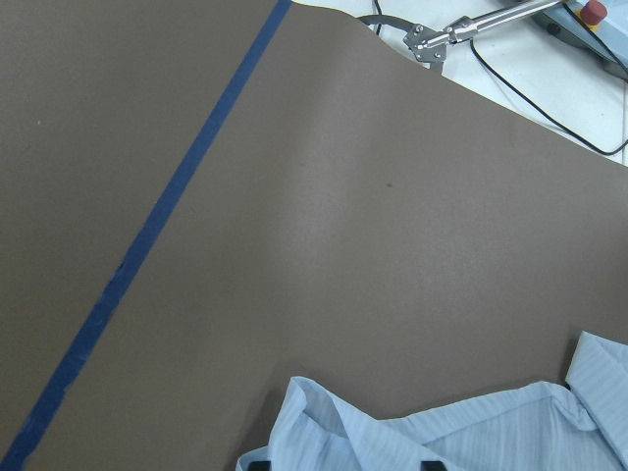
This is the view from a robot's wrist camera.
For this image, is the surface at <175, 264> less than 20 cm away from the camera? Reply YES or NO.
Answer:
NO
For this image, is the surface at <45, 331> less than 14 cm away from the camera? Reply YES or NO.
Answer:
NO
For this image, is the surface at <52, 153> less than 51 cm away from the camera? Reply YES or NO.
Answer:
YES
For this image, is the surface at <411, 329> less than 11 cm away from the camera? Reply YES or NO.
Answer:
NO
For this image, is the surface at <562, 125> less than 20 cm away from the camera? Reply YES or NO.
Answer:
NO
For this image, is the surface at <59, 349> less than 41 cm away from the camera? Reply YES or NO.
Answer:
YES
